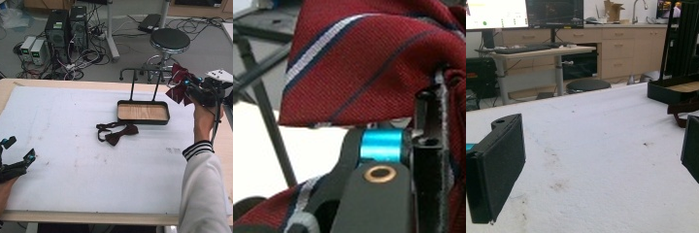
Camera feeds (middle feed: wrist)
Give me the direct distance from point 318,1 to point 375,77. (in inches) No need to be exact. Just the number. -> 1
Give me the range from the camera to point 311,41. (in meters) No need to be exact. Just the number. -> 0.10
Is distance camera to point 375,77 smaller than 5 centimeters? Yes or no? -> No
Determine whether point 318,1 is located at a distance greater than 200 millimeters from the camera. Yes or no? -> No
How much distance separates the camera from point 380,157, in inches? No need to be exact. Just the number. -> 3
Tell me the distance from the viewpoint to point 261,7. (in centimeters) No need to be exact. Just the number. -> 271
